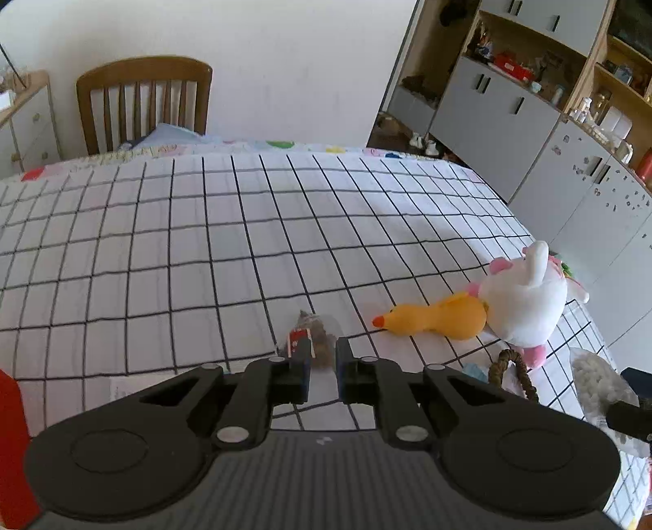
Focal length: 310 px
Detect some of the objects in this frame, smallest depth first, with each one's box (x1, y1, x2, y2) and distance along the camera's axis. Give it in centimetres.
- white plush toy: [468, 241, 589, 368]; 22.7 cm
- brown braided rope: [488, 349, 539, 403]; 22.9 cm
- yellow rubber duck toy: [372, 292, 487, 340]; 24.4 cm
- wooden chair: [76, 56, 212, 155]; 61.5 cm
- white cabinet: [509, 120, 610, 242]; 131.9 cm
- red object: [494, 53, 535, 84]; 152.6 cm
- white cabinet: [430, 57, 559, 201]; 173.1 cm
- white cabinet: [388, 86, 435, 136]; 245.0 cm

